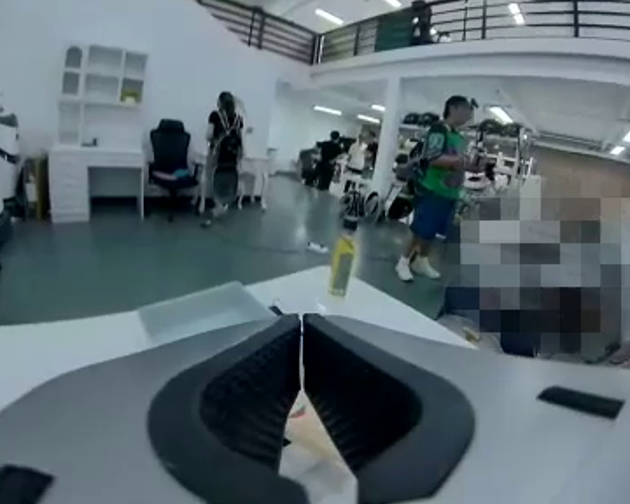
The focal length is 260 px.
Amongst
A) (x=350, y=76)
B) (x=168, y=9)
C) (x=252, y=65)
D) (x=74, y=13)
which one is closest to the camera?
(x=74, y=13)

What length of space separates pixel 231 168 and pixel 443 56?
330.9 cm

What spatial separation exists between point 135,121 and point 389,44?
13.846 ft

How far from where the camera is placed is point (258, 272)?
2.303m

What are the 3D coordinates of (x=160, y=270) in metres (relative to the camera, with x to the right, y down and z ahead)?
(-1.234, 0.195, 1.967)

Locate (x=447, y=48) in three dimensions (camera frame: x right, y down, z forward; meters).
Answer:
(1.914, -2.676, 2.719)

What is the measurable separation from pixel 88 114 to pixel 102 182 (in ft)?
2.839

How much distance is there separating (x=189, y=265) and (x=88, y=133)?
200.8 cm

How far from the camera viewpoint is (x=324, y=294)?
27.47 inches

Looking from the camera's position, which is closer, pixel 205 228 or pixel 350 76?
pixel 205 228

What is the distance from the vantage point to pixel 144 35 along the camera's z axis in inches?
78.61

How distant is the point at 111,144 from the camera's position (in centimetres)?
238.0

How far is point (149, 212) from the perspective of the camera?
2843 mm

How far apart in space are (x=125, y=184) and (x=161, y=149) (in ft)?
2.285

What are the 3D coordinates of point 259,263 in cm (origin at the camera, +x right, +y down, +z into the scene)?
(-50.3, 11.3, 242.8)

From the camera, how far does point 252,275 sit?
7.319 ft

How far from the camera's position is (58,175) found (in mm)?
1849

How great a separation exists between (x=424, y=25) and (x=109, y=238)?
527.3 cm

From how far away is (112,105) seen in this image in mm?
2182

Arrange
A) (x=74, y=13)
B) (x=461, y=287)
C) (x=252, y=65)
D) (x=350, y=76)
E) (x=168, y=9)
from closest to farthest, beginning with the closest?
1. (x=461, y=287)
2. (x=74, y=13)
3. (x=168, y=9)
4. (x=252, y=65)
5. (x=350, y=76)

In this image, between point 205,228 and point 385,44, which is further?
point 385,44

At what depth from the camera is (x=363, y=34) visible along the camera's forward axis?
153.95 inches

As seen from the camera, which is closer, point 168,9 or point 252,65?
point 168,9
